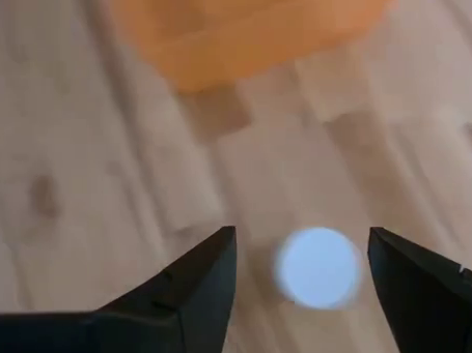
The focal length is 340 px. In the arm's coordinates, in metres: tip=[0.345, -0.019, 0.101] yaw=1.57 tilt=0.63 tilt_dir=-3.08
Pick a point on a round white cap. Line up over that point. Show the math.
Round white cap: pixel (318, 266)
Spot straight below the gripper: (301, 250)
Offset right in the image ≈ 0.008 m
Offset up in the image ≈ -0.008 m
Image right, in the arm's axes = (cos(yaw), sin(yaw)) = (cos(1.57), sin(1.57)) = (0.001, 1.000)
Image up, in the arm's axes = (-sin(yaw), cos(yaw)) = (-1.000, 0.001)
Move = offset right × image right + offset up × image up = 0.008 × (0.001, 1.000) + (-0.008) × (-1.000, 0.001) = (0.008, 0.008) m
Goal = tip + move = (0.345, -0.019) + (0.008, 0.008) = (0.353, -0.011) m
Length of the move = √(0.008² + 0.008²) = 0.011 m
Lined up before the move (within 0.02 m)? 0.011 < 0.02, so yes
